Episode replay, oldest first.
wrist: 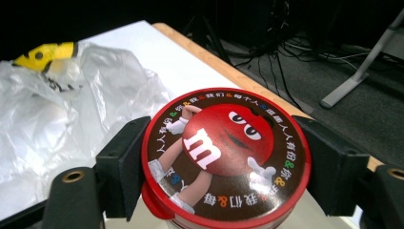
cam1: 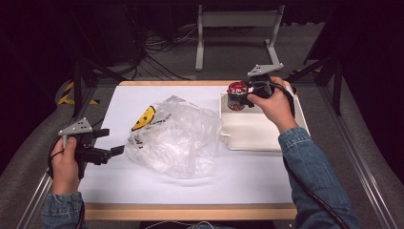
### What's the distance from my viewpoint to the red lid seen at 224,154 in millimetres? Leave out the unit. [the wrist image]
75

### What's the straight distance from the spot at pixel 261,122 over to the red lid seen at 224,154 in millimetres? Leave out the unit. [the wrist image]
22

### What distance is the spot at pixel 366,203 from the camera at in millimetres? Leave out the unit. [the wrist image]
62

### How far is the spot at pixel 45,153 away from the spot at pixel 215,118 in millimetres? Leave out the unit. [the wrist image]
311

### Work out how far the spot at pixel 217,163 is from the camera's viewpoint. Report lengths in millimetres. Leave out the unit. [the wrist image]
73

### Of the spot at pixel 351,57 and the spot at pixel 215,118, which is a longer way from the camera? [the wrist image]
spot at pixel 351,57

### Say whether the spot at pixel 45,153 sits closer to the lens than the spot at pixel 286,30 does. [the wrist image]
Yes

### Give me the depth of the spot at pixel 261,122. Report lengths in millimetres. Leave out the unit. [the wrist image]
85

